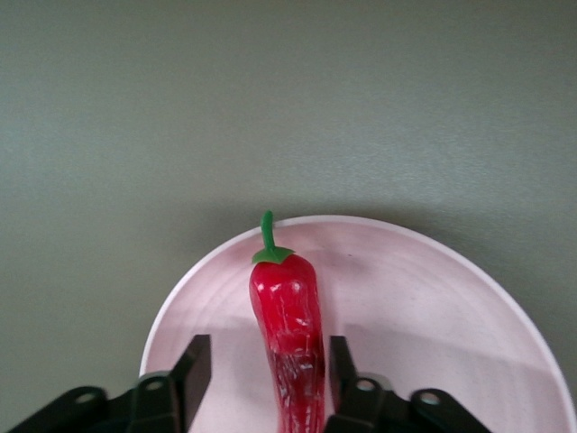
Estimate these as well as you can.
### Find the real distance, not the image one, between the point at (361, 287) and the point at (198, 144). (in centimeters)
around 12 centimeters

### Which is farther out, the point at (293, 307) or the point at (198, 144)?
the point at (198, 144)

### Depth estimate for the point at (325, 124), please. (in centimeters)
around 18 centimeters

### How far back from the lens is the point at (209, 233) in centimeters?
around 19 centimeters

### Find the real distance, not the image one, between the point at (556, 368) and the point at (209, 233). (in centimeters)
around 17 centimeters

### How far do you reckon the point at (325, 124) is from the point at (224, 271) in centimeters?
around 9 centimeters

### How far is the point at (224, 271) from where the picture was taken in centimeters?
around 17 centimeters

### camera to the point at (361, 287) distance pls
(in centimeters)
around 16 centimeters

